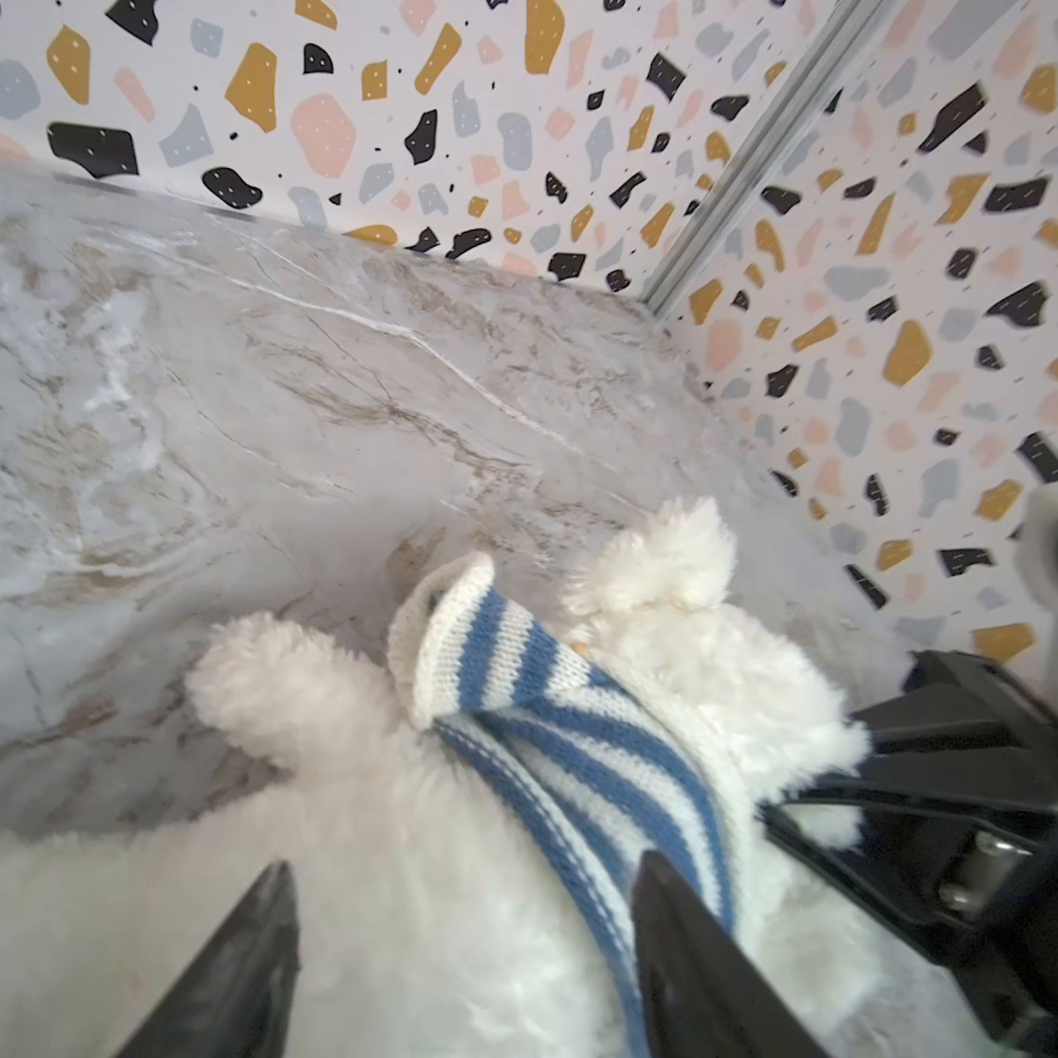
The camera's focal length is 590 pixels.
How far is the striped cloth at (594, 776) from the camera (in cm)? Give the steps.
True size ≈ 5.0 cm
Endpoints: (523, 824), (684, 717)
Size in pixels = √((684 − 523)² + (824 − 717)²) = 193 px
Distance from the camera = focal length × true size ÷ size in pixels = 590 × 5.0 ÷ 193 = 15.3 cm
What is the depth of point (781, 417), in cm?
73.1
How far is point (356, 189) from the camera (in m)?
0.554
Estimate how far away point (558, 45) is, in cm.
53.0
